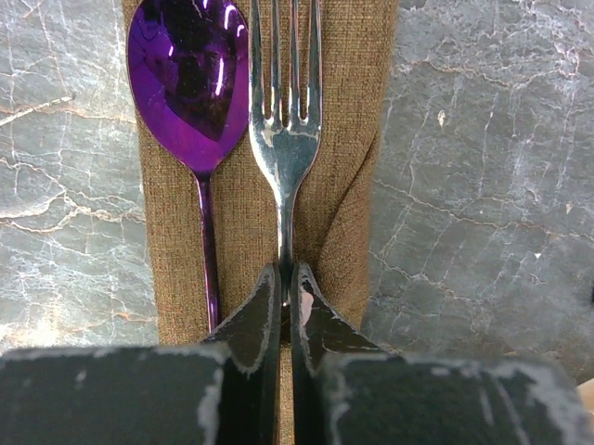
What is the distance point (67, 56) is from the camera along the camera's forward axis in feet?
0.460

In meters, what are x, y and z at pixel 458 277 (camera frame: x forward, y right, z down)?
(0.182, 0.073, 0.025)

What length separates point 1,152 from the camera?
149 mm

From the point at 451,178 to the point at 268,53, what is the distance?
0.091 metres

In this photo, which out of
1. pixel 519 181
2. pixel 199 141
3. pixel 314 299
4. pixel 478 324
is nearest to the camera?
pixel 314 299

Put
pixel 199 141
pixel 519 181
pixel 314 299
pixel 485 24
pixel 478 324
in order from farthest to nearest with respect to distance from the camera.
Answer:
pixel 478 324, pixel 519 181, pixel 485 24, pixel 199 141, pixel 314 299

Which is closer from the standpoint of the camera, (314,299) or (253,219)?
(314,299)

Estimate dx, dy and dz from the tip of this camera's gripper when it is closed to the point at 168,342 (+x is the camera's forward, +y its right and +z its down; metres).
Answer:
(0.006, -0.046, 0.028)

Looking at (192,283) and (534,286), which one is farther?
(534,286)

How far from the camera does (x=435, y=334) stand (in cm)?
19.1

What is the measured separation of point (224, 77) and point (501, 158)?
116 millimetres

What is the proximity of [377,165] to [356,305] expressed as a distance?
5.7 cm

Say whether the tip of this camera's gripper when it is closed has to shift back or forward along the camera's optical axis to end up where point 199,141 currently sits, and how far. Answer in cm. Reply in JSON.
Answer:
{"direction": "back", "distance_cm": 2.1}

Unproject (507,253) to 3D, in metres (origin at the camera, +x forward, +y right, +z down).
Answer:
(0.180, 0.094, 0.014)

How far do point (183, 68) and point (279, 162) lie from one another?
0.041 meters

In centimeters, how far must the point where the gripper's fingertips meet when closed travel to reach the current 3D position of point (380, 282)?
5.1

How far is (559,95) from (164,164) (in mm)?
154

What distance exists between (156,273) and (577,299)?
0.628 feet

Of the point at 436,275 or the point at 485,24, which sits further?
the point at 436,275

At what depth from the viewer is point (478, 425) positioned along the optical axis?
0.030 meters

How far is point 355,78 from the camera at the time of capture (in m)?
0.132

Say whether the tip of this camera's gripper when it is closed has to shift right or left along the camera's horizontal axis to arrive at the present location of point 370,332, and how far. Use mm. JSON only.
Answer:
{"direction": "right", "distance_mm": 38}

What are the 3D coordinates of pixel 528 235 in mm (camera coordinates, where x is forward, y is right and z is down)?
(178, 102, 6)

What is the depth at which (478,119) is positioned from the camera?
0.159 m

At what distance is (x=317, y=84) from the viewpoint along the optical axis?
12.7 centimetres

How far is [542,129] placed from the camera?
0.163 meters

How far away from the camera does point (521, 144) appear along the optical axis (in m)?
0.164
